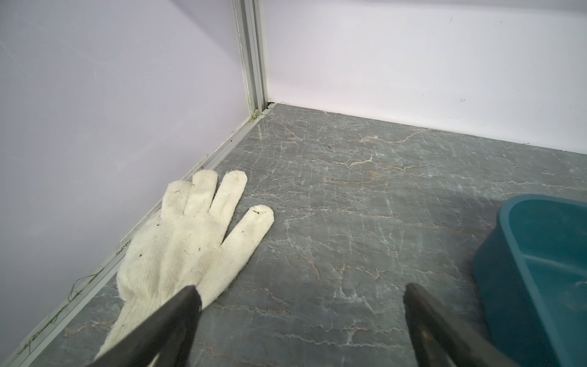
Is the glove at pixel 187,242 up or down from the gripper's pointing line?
You'd move down.

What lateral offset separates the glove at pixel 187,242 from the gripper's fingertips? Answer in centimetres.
Just about 11.1 centimeters left.

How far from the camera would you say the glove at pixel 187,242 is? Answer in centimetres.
Approximately 21.2 centimeters.

